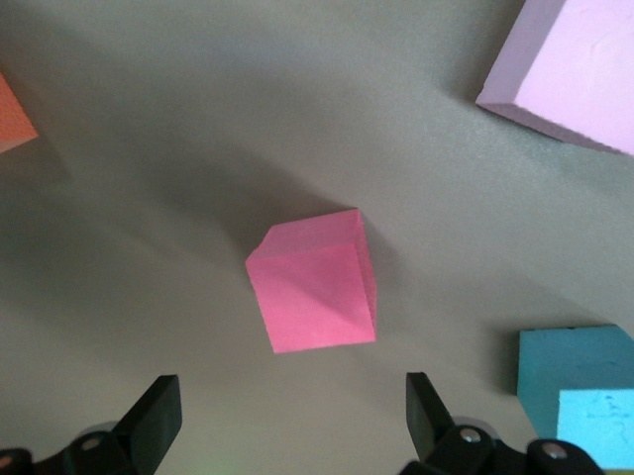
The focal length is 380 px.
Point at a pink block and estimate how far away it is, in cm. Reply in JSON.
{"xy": [311, 274], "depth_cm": 19.6}
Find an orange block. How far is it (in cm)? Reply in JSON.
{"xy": [16, 128], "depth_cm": 23.9}
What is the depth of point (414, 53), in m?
0.207
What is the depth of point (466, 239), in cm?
24.0
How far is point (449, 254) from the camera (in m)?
0.245
